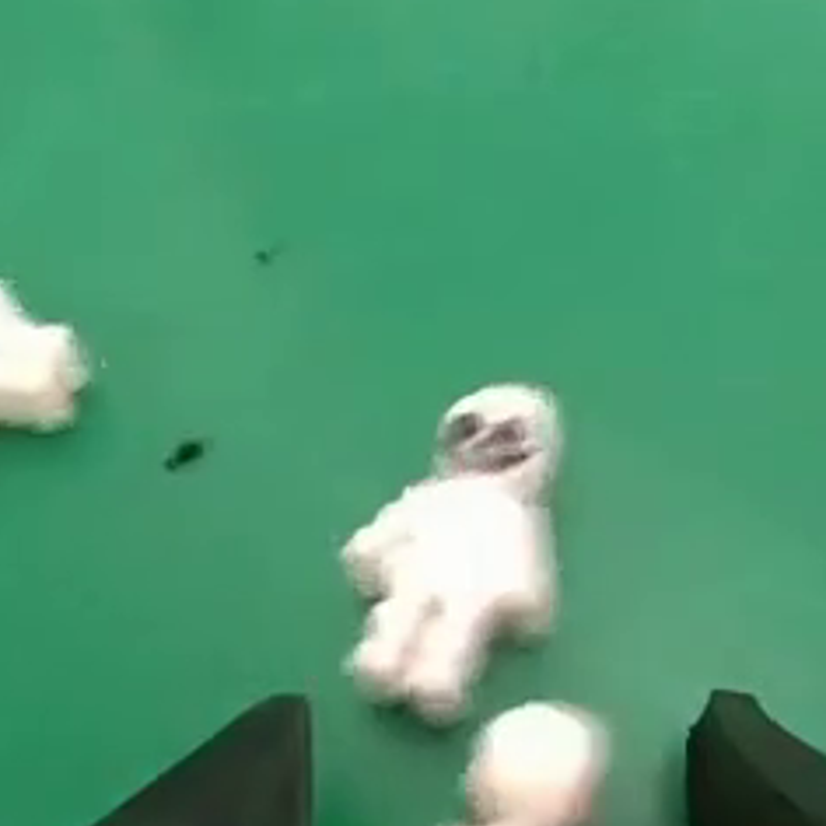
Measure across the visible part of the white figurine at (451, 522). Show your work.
True size: about 3.4 cm
Edge pixels: (443, 723), (457, 404)
Apparent size = sqrt((457 - 443)^2 + (723 - 404)^2) = 319 px
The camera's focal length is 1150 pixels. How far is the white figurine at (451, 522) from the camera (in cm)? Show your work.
Depth = focal length * true size / apparent size = 1150 * 3.4 / 319 = 12.3 cm
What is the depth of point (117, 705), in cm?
12.2
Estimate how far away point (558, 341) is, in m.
0.14
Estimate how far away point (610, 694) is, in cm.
11.6
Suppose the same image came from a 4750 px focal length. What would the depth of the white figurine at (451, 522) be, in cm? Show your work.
Depth = focal length * true size / apparent size = 4750 * 3.4 / 319 = 50.6 cm
